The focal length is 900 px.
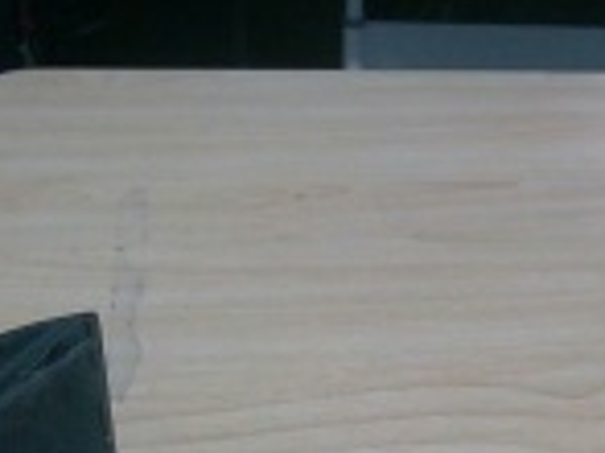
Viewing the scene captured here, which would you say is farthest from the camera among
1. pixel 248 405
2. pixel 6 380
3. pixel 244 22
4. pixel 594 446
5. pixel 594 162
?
pixel 244 22

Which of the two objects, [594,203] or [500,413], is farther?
[594,203]

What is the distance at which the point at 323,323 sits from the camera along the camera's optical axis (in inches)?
10.85

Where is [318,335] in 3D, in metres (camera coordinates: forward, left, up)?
(0.269, -0.005, -0.033)

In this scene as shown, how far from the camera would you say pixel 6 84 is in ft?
1.718

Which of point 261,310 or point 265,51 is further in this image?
point 265,51

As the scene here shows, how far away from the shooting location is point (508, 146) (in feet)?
1.433

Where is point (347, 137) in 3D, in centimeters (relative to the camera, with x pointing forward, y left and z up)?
(44.3, -2.3, 4.2)

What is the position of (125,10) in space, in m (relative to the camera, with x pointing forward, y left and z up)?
(1.901, 0.334, 0.418)

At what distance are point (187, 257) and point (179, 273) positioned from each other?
0.012 metres

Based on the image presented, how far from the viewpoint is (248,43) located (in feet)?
5.601

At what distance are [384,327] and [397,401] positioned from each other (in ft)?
0.133

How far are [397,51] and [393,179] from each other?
1.479 metres

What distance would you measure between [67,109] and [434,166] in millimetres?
192

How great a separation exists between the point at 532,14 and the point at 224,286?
5.862 ft

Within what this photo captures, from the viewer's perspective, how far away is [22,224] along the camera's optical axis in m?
0.348

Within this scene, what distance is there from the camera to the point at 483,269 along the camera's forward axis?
30.8 cm

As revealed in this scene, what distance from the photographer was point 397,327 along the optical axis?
273 millimetres

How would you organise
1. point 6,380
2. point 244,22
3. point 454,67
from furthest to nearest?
1. point 454,67
2. point 244,22
3. point 6,380

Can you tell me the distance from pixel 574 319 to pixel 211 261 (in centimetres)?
12.5

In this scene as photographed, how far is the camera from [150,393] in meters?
0.244

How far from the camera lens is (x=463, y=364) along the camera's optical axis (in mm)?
252

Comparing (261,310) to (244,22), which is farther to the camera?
(244,22)
